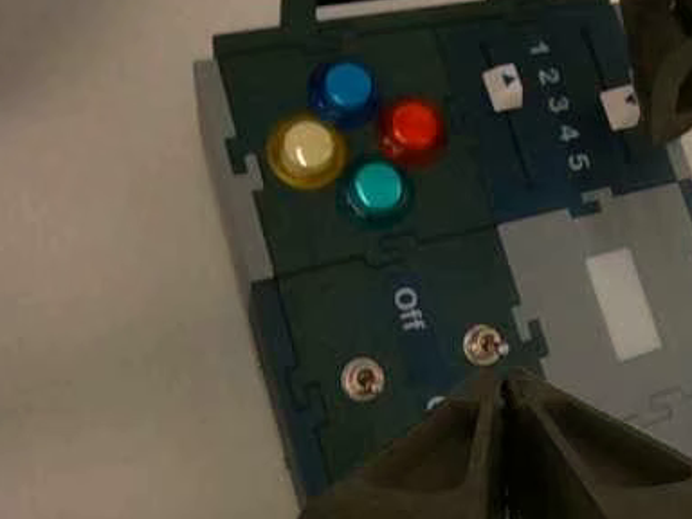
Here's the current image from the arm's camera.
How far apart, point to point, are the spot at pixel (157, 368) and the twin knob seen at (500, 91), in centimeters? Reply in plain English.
The direct distance between the spot at pixel (157, 368) and the twin knob seen at (500, 91) works out to 21.1 centimeters.

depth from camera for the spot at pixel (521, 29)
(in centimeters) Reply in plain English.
The estimated depth of the spot at pixel (521, 29) from the camera is 36.3 centimeters.

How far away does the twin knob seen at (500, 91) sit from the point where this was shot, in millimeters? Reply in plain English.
The camera is separated from the twin knob seen at (500, 91) by 343 millimeters.

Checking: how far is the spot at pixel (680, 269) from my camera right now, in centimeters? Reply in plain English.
From the viewpoint of this photo, the spot at pixel (680, 269) is 34.6 centimeters away.

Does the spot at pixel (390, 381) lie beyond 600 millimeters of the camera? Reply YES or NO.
NO

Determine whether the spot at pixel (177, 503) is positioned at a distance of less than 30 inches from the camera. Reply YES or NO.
YES

